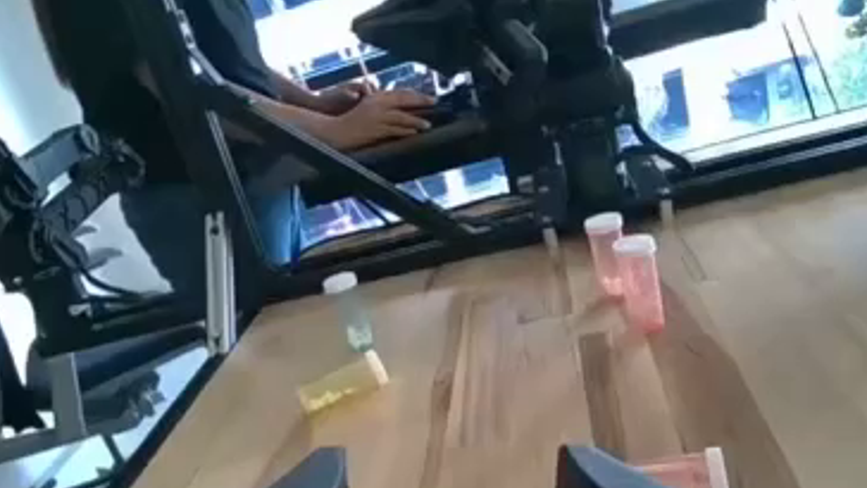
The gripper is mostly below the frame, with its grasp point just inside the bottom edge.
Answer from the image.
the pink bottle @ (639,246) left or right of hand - right
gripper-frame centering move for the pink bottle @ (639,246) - right 15 centimetres; down 6 centimetres
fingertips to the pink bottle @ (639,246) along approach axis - 40 centimetres
